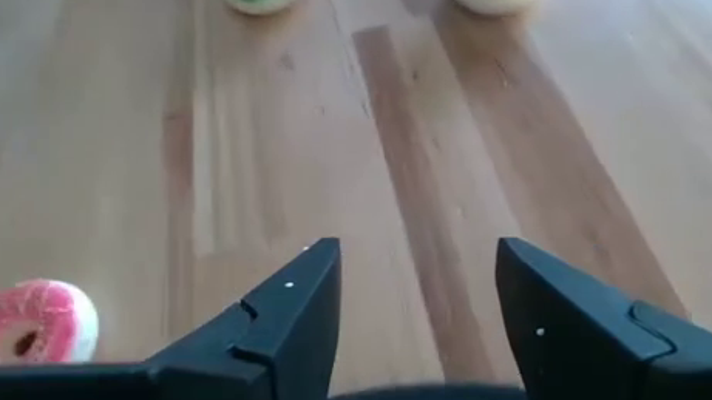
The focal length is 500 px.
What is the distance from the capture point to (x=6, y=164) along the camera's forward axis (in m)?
0.26

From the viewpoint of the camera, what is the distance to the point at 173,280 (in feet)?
0.68

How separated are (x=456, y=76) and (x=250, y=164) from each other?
0.11 m

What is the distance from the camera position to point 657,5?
0.24 metres

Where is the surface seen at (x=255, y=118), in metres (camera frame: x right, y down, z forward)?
(-0.049, -0.040, 0.246)

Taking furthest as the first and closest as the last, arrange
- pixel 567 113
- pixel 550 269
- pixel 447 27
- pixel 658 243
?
pixel 447 27 > pixel 567 113 > pixel 658 243 > pixel 550 269

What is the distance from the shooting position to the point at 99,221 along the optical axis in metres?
0.23

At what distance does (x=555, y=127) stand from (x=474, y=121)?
0.04m

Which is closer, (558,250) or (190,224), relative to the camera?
(558,250)

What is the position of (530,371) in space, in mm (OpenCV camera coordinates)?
(31, 30, 89)

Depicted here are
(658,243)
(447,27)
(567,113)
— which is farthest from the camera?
(447,27)

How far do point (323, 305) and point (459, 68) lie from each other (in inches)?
7.31

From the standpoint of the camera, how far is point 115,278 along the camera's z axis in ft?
0.69

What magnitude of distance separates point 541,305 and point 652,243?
4.98 inches

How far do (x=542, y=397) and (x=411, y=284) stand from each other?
10.4cm

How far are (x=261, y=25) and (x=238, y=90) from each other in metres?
0.05

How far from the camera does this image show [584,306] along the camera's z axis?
7.1 cm

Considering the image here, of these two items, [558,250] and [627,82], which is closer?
[558,250]

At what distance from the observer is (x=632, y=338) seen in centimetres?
6.2

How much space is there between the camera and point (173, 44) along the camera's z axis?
28.6 cm

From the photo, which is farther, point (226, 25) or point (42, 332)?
point (226, 25)

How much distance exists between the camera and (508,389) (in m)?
0.16

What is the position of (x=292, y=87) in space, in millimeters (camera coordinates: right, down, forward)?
(-32, -57, 253)
